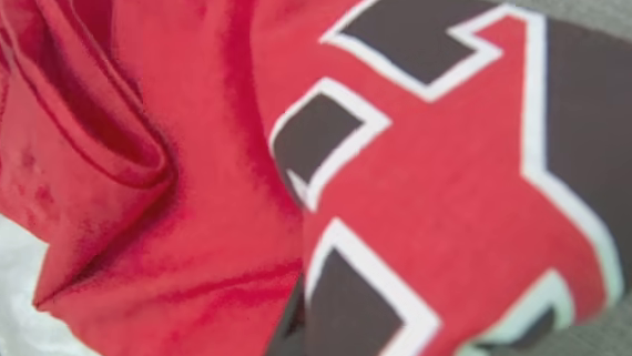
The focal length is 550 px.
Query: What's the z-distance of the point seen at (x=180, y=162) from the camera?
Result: 13.3 centimeters
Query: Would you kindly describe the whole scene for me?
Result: A piece of red fabric fills most of the view, lying in loose folds on the left. On the right, it has bold dark shapes with white outlines. Small whitish and grey areas are visible at the edges of the photo.
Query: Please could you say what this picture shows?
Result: It shows a close-up of crumpled red fabric with a bold dark and white design on it.
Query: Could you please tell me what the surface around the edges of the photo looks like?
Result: Only small parts of it show, with a whitish area at the lower left and a plain grey area at the upper right.
